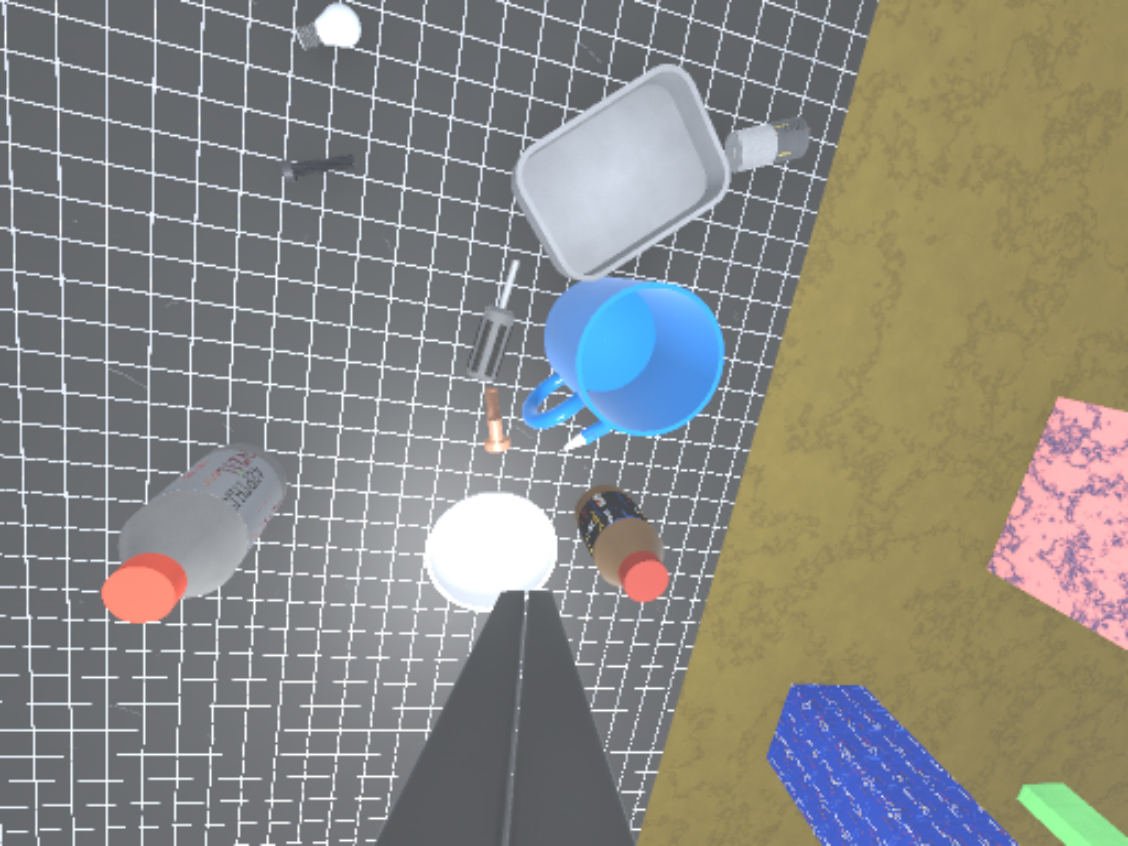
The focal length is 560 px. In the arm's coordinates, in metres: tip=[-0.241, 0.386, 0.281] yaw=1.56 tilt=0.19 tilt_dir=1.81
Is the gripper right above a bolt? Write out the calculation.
Bolt: pixel (494, 424)
Spot straight below the gripper: (478, 394)
Gap right in the image ≈ 0.010 m
Gap up in the image ≈ -0.019 m
Image right, in the arm's axes = (cos(yaw), sin(yaw)) = (cos(1.56), sin(1.56)) = (0.011, 1.000)
Image up, in the arm's axes = (-sin(yaw), cos(yaw)) = (-1.000, 0.011)
Move = gap right × image right + gap up × image up = 0.010 × (0.011, 1.000) + (-0.019) × (-1.000, 0.011) = (0.019, 0.010) m
Goal = tip + move = (-0.241, 0.386) + (0.019, 0.010) = (-0.222, 0.396) m
Length of the move = √(0.019² + 0.010²) = 0.021 m
Lined up (within 0.02 m)? 0.021 ≥ 0.02, so no
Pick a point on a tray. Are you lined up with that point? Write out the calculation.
Tray: pixel (622, 175)
Spot straight below the gripper: (478, 394)
Gap right in the image ≈ 0.102 m
Gap up in the image ≈ 0.152 m
Image right, in the arm's axes = (cos(yaw), sin(yaw)) = (cos(1.56), sin(1.56)) = (0.011, 1.000)
Image up, in the arm's axes = (-sin(yaw), cos(yaw)) = (-1.000, 0.011)
Move = gap right × image right + gap up × image up = 0.102 × (0.011, 1.000) + 0.152 × (-1.000, 0.011) = (-0.151, 0.104) m
Goal = tip + move = (-0.241, 0.386) + (-0.151, 0.104) = (-0.392, 0.490) m
Length of the move = √((-0.151)² + 0.104²) = 0.183 m
Lined up (within 0.02 m)? 0.183 ≥ 0.02, so no
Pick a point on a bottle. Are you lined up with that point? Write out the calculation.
Bottle: pixel (622, 543)
Spot straight below the gripper: (478, 394)
Gap right in the image ≈ 0.088 m
Gap up in the image ≈ -0.086 m
Image right, in the arm's axes = (cos(yaw), sin(yaw)) = (cos(1.56), sin(1.56)) = (0.011, 1.000)
Image up, in the arm's axes = (-sin(yaw), cos(yaw)) = (-1.000, 0.011)
Move = gap right × image right + gap up × image up = 0.088 × (0.011, 1.000) + (-0.086) × (-1.000, 0.011) = (0.087, 0.087) m
Goal = tip + move = (-0.241, 0.386) + (0.087, 0.087) = (-0.154, 0.473) m
Length of the move = √(0.087² + 0.087²) = 0.123 m
Lined up (within 0.02 m)? 0.123 ≥ 0.02, so no
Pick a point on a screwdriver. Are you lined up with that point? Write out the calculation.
Screwdriver: pixel (492, 335)
Spot straight below the gripper: (478, 394)
Gap right in the image ≈ 0.010 m
Gap up in the image ≈ 0.045 m
Image right, in the arm's axes = (cos(yaw), sin(yaw)) = (cos(1.56), sin(1.56)) = (0.011, 1.000)
Image up, in the arm's axes = (-sin(yaw), cos(yaw)) = (-1.000, 0.011)
Move = gap right × image right + gap up × image up = 0.010 × (0.011, 1.000) + 0.045 × (-1.000, 0.011) = (-0.045, 0.010) m
Goal = tip + move = (-0.241, 0.386) + (-0.045, 0.010) = (-0.286, 0.396) m
Length of the move = √((-0.045)² + 0.010²) = 0.046 m
Lined up (within 0.02 m)? 0.046 ≥ 0.02, so no
